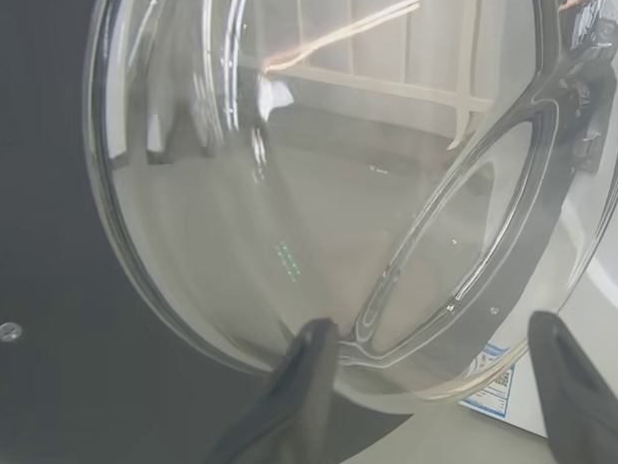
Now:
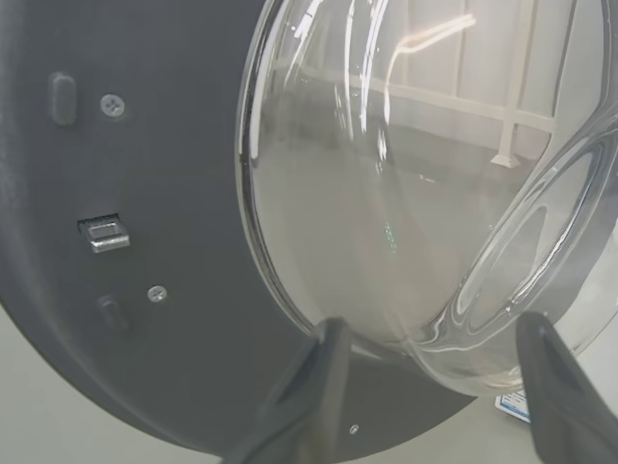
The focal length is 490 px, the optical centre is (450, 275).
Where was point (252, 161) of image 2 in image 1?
[112, 160]
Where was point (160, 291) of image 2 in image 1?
[12, 329]
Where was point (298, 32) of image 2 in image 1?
[147, 12]
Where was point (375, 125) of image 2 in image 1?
[248, 122]
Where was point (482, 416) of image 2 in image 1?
[445, 413]
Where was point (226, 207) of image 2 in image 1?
[84, 225]
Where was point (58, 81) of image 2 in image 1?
out of view
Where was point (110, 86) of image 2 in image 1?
out of view
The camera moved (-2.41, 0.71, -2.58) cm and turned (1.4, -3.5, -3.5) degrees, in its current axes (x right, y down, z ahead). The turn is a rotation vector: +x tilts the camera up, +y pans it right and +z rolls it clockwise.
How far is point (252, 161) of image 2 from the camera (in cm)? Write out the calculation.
Match in image 1: (112, 160)
Lens distortion: too large to triangulate
Estimated depth ≈ 19.9 cm
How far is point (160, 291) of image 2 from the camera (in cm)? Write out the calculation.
Match in image 1: (12, 329)
Lens distortion: too large to triangulate
Estimated depth ≈ 19.8 cm
